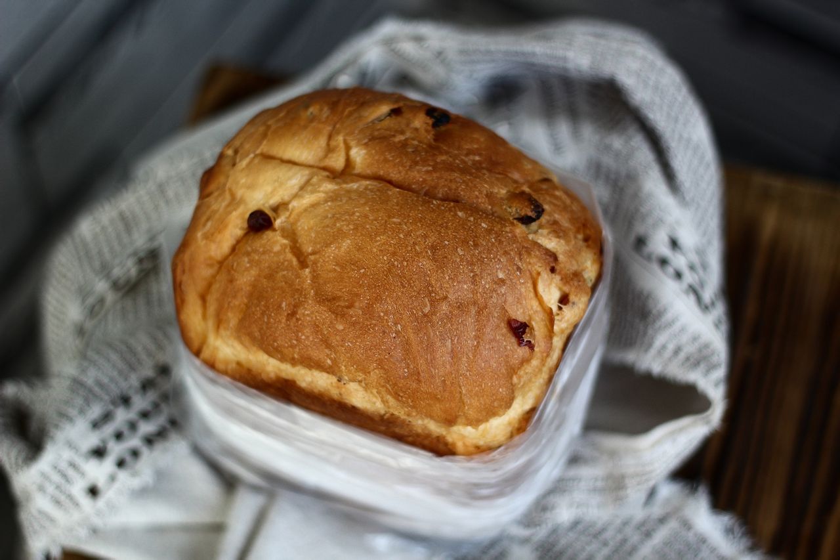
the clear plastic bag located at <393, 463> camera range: 18.5 in
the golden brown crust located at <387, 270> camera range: 17.1 in
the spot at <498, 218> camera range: 17.6 in
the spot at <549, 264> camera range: 17.7 in
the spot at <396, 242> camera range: 17.1 in
